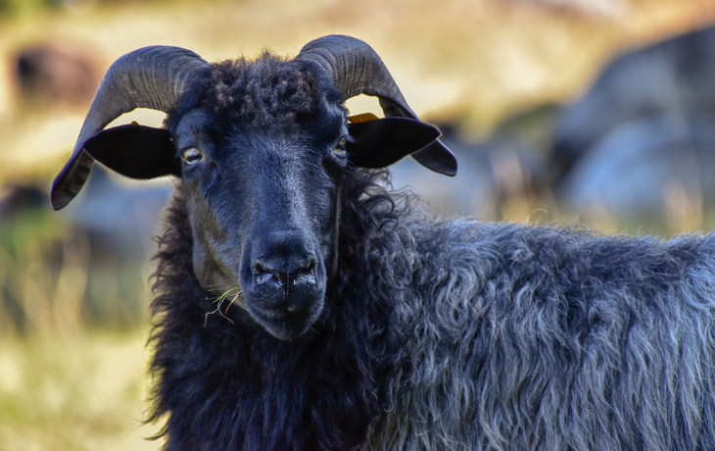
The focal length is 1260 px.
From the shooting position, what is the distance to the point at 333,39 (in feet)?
25.4

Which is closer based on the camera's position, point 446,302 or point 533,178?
point 446,302

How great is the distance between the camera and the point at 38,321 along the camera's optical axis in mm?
14547

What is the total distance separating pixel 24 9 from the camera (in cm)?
4847

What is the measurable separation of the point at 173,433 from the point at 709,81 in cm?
2155

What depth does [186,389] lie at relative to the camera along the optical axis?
23.0 feet

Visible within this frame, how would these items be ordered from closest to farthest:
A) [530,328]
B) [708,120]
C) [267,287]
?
[267,287], [530,328], [708,120]

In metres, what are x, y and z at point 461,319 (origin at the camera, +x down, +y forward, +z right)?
(0.52, 6.97, 0.58)

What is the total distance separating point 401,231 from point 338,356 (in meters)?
1.14

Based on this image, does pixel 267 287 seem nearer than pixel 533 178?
Yes

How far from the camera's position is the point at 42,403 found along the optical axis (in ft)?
39.4

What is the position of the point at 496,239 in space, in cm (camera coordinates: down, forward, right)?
(9, 765, 84)

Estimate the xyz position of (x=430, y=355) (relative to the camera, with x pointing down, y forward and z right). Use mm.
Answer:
(701, 6828, 394)

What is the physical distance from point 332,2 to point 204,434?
1803 inches

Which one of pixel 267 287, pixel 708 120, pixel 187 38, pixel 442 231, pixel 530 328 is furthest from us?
pixel 187 38

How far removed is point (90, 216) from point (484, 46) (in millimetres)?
25703

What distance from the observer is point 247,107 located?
21.1 feet

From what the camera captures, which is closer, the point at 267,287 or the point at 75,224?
the point at 267,287

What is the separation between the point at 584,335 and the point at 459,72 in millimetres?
37186

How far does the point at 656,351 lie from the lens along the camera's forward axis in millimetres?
6492

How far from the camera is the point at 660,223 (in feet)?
66.5

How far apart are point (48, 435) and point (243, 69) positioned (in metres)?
5.62

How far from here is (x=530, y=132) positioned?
3312 centimetres
